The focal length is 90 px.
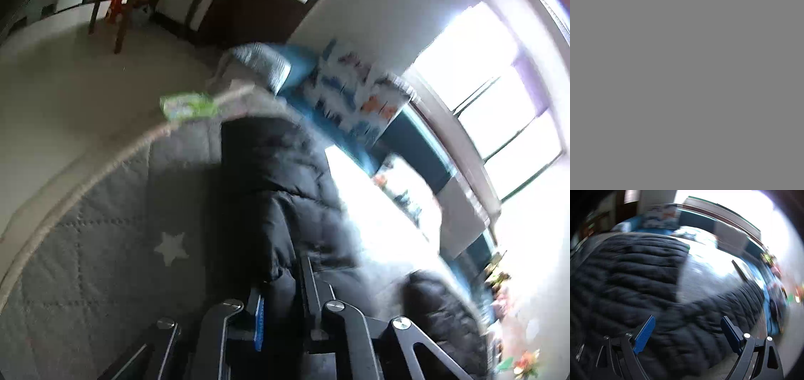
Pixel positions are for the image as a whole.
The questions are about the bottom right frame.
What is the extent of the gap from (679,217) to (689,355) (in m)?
1.529

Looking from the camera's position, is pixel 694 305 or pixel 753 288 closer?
pixel 694 305

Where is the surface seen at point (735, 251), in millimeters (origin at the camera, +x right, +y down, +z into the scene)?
(745, -612, 1151)

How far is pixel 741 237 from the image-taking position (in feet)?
3.291

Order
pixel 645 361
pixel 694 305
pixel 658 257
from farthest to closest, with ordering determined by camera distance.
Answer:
pixel 658 257, pixel 694 305, pixel 645 361

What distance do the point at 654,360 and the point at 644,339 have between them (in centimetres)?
7.1

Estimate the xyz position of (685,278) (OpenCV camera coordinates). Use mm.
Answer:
(-5, -33, 251)

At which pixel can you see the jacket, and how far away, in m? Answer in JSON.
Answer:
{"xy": [628, 277], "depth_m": 0.181}

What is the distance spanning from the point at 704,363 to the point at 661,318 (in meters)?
0.115

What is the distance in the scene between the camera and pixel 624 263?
200mm

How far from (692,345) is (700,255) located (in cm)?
32.0

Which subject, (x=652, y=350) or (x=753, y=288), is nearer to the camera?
(x=652, y=350)

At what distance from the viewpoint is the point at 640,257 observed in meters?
0.223

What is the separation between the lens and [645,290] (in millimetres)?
179

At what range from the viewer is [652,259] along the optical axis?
22.7 cm

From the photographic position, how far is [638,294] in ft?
0.555

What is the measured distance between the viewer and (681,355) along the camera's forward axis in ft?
0.384

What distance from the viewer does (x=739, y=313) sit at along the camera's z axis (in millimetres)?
200
